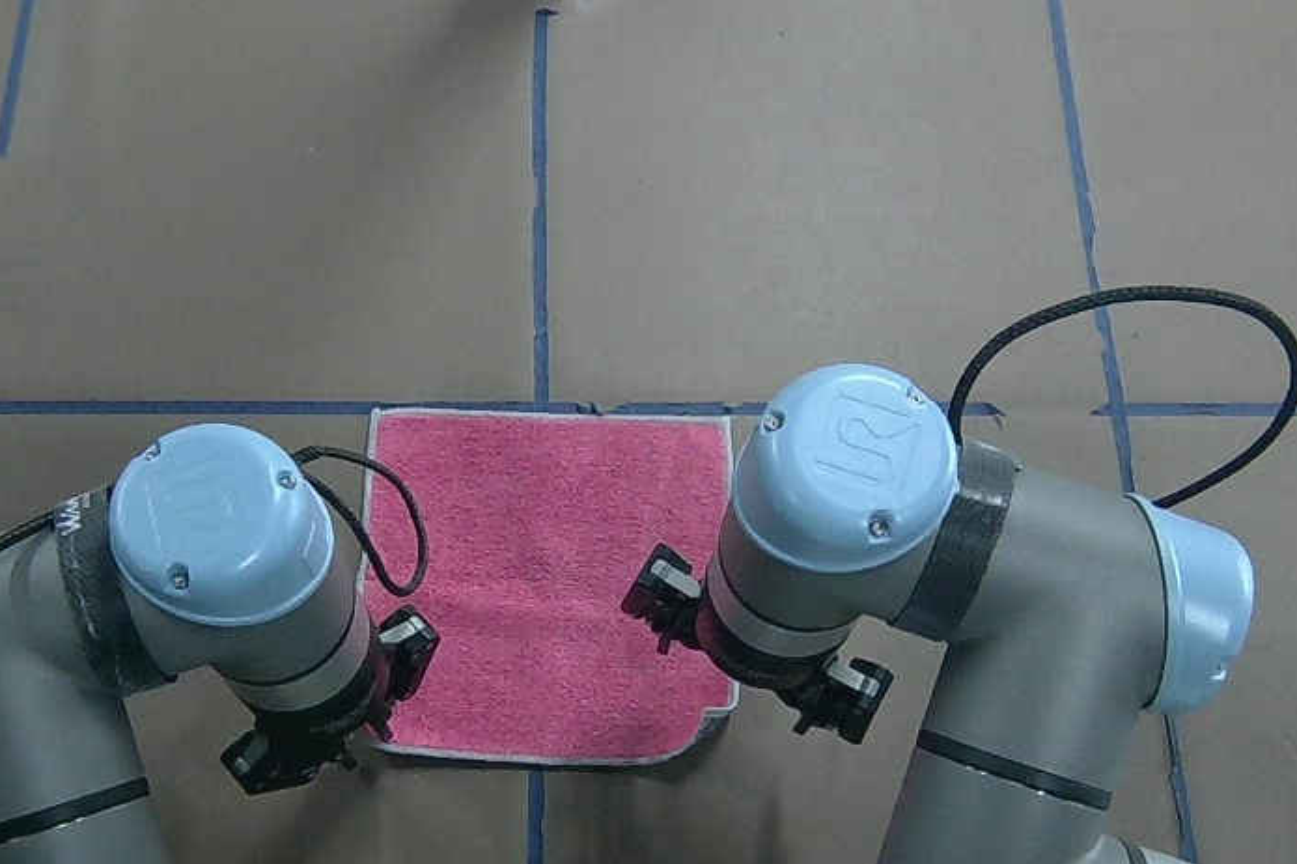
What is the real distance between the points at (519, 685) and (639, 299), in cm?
29.9
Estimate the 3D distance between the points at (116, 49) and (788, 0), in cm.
52.2
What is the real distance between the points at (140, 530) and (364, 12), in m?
0.684
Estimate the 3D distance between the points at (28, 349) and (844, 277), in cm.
57.7
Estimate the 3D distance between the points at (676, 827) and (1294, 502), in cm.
47.4
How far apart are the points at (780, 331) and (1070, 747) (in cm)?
50.2
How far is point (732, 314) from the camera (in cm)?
92.9
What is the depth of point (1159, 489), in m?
0.880
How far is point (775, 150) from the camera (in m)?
0.978
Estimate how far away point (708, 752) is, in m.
0.809
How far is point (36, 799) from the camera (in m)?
0.491
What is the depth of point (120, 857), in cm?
50.5
